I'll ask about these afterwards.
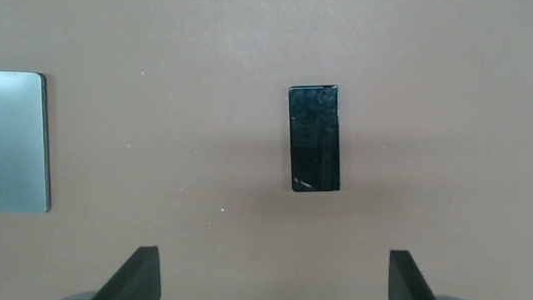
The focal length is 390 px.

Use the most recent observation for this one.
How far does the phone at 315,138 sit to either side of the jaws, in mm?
32 mm to the right.
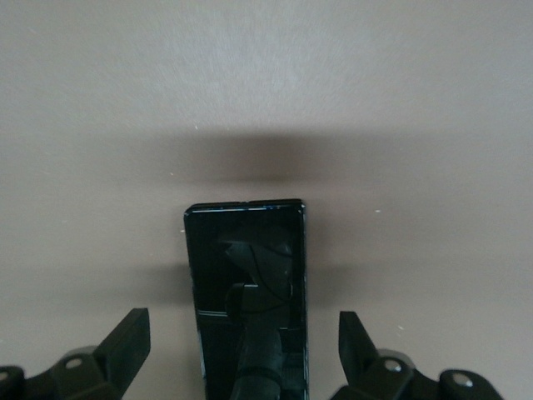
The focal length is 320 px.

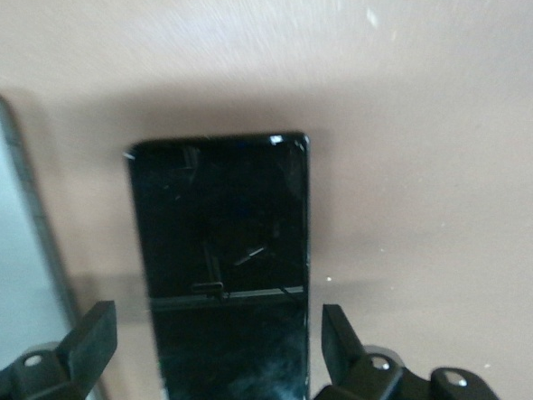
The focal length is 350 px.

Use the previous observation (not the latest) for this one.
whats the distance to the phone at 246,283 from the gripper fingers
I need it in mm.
35 mm.
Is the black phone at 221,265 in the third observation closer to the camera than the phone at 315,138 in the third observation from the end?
Yes.
